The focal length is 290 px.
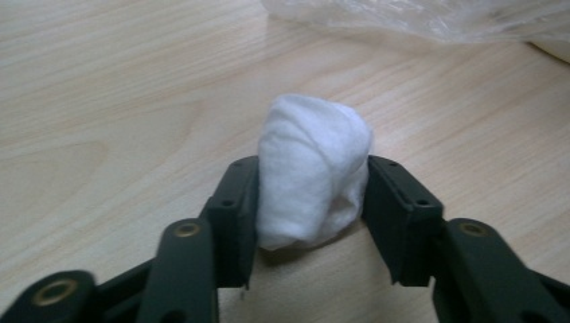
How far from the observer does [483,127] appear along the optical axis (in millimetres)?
128

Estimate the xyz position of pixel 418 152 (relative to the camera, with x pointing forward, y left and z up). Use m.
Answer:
(0.123, -0.056, 0.004)

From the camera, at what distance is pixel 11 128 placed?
0.416ft

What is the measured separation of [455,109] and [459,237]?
8.7 cm

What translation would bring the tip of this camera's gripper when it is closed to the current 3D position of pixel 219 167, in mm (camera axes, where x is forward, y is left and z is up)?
(7, 36, 5)

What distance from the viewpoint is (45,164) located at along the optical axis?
0.120 metres

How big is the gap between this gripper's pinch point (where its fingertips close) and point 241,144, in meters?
0.033

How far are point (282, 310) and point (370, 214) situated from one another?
4.5cm

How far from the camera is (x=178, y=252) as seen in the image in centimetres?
6.0

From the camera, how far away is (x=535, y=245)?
108mm

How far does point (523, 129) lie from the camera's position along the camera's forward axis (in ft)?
0.417

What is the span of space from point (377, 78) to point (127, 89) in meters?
0.117

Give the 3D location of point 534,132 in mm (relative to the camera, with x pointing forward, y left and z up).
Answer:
(126, -109, 13)

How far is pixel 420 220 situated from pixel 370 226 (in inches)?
0.95

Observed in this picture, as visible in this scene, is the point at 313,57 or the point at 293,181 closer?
the point at 293,181

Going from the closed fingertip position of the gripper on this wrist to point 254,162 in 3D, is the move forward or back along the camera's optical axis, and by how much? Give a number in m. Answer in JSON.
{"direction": "back", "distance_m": 0.024}

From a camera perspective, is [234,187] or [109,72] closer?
[234,187]

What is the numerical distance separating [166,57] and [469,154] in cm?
14.6

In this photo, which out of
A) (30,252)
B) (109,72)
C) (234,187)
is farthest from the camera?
(109,72)

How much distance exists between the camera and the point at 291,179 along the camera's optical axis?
8.1cm

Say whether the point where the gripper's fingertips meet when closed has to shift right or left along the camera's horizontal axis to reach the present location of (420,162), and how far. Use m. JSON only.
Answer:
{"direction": "right", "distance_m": 0.047}

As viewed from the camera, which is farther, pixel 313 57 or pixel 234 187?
pixel 313 57

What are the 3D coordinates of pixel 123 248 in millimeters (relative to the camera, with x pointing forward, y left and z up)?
(108, 60, -32)

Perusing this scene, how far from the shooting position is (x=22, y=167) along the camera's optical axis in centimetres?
12.0

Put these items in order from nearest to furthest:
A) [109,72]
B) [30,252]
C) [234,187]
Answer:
[234,187] → [30,252] → [109,72]

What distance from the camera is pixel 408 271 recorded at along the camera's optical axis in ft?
0.242
